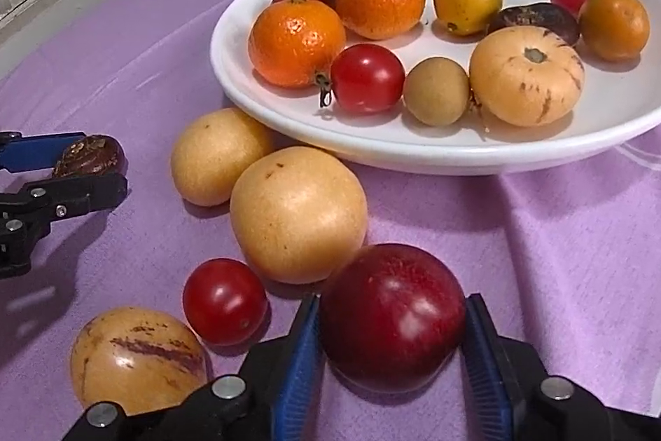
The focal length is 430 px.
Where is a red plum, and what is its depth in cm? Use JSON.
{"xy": [392, 315], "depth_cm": 10.2}
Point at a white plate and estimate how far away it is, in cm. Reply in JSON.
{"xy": [643, 118], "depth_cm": 12.7}
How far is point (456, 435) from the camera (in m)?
0.108
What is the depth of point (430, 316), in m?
0.104
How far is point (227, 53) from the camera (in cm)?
19.4
